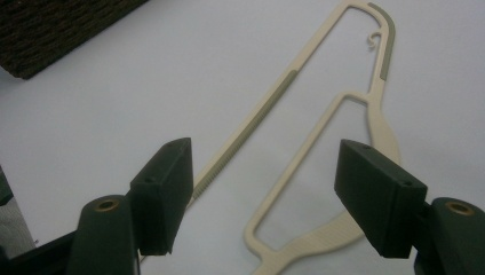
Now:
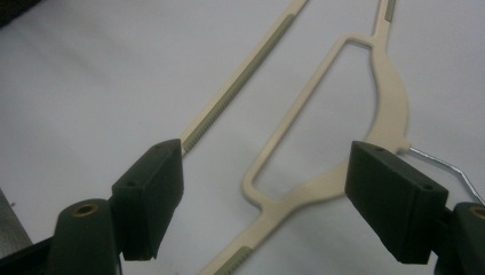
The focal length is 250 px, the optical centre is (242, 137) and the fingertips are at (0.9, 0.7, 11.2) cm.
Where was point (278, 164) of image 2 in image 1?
[277, 217]
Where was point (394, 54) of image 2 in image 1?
[388, 111]
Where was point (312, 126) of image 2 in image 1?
[311, 179]
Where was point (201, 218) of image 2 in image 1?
[206, 265]
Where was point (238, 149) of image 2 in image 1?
[242, 199]
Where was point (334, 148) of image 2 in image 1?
[330, 201]
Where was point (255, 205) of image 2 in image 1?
[256, 255]
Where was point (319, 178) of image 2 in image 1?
[316, 231]
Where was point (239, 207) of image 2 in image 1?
[241, 257]
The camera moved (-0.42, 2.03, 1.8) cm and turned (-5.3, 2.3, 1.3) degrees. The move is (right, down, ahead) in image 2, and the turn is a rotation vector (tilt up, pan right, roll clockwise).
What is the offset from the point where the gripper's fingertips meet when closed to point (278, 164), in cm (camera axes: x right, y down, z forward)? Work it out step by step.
In image 1: (277, 217)
Lens distortion: small
Corrected for the turn = (277, 217) rotated by (5.3, -2.3, -1.3) degrees = (268, 191)
Shift in y = 191 - 164 = 27 px
Pixels from centre = 191 - 137 = 54 px
Depth = (focal length × move down - pixels from centre × move ahead) / shift = (250 × 2.03 - 54 × 1.8) / 27 = (507.5 - 97.2) / 27 = 410.3 / 27 = 15.2 cm
Right of the camera = (x - centre x) × depth / focal length = (278 - 242) × 15.2 / 250 = 2.2 cm
Down from the camera = (y - centre y) × depth / focal length = (164 - 137) × 15.2 / 250 = 1.6 cm
From the fingertips = (right, down, depth) - fingertips = (2.2, 1.6, 15.2) - (0.9, 0.7, 11.2) = (1.3, 0.9, 4.0) cm
Would the fingertips close on that exact spot? no
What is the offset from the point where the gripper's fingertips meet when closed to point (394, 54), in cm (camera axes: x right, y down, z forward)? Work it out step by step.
In image 1: (388, 111)
Lens distortion: small
Corrected for the turn = (388, 111) rotated by (5.3, -2.3, -1.3) degrees = (376, 85)
Shift in y = 85 - 54 = 31 px
Pixels from centre = 85 - 137 = -52 px
Depth = (focal length × move down - pixels from centre × move ahead) / shift = (250 × 2.03 - (-52) × 1.8) / 31 = (507.5 - (-93.6)) / 31 = 601.1 / 31 = 19.4 cm
Right of the camera = (x - centre x) × depth / focal length = (394 - 242) × 19.4 / 250 = 11.8 cm
Down from the camera = (y - centre y) × depth / focal length = (54 - 137) × 19.4 / 250 = -6.4 cm
From the fingertips = (right, down, depth) - fingertips = (11.8, -6.4, 19.4) - (0.9, 0.7, 11.2) = (10.9, -7.1, 8.2) cm
Would the fingertips close on that exact spot? no
